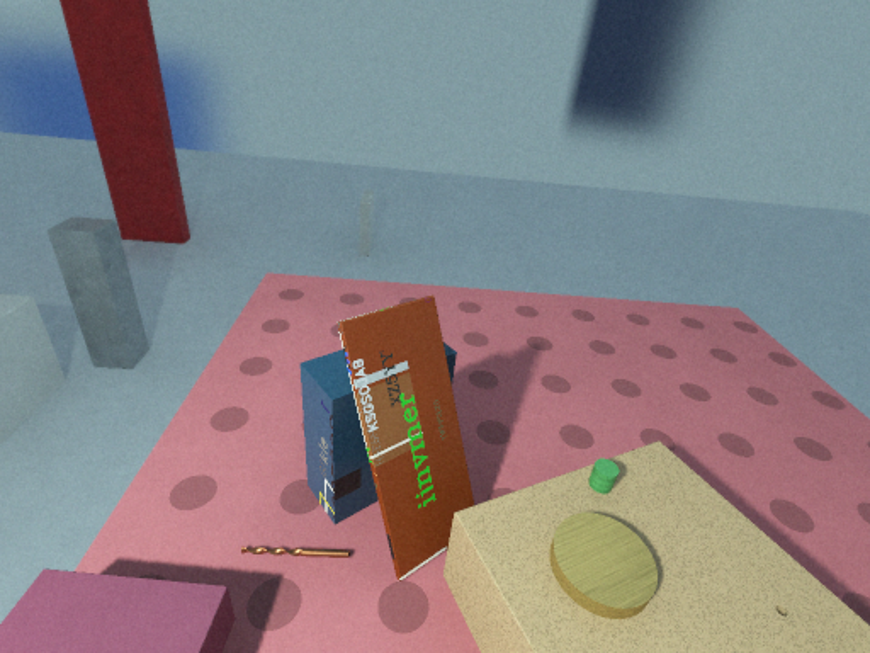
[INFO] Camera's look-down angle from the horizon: 31 deg
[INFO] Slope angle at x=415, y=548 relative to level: 64 deg
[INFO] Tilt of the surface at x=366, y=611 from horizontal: 0 deg
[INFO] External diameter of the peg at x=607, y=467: 0.4 inches
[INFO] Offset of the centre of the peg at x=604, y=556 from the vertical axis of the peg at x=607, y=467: 1.8 inches
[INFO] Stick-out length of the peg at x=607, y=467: 0.5 inches
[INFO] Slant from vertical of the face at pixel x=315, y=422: 0 deg
